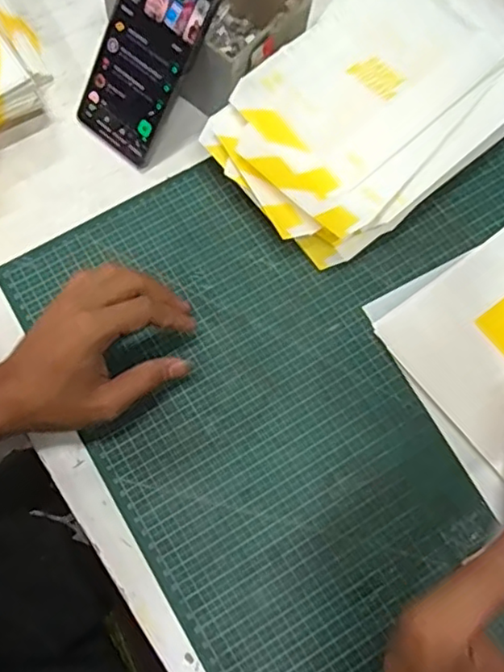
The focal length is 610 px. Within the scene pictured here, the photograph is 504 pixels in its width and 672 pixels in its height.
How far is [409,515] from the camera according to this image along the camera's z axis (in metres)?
0.424

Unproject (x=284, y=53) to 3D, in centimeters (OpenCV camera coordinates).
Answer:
(2.2, -21.3, 46.5)

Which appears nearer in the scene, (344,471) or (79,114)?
(344,471)

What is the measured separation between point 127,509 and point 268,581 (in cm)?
10.5

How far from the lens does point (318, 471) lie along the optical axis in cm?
43.1

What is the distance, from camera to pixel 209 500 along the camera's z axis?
0.419 m

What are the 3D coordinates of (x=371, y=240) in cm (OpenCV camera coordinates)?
(8.8, -7.2, 47.4)

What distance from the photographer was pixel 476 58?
1.600 feet

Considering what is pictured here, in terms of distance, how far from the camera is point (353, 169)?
0.456 meters

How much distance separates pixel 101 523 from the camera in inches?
16.20

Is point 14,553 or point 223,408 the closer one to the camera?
point 223,408

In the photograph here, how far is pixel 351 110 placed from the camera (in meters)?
0.465

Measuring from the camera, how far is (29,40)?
0.520 m

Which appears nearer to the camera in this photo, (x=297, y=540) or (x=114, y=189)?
(x=297, y=540)

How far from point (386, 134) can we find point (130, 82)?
0.655 feet

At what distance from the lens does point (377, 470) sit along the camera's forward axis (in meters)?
0.435

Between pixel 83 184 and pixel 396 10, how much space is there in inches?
10.95

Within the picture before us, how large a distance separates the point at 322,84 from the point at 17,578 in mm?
458

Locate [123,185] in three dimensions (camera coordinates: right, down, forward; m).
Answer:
(-0.106, -0.122, 0.489)

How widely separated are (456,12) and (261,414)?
1.142ft

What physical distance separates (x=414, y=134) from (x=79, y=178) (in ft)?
0.861
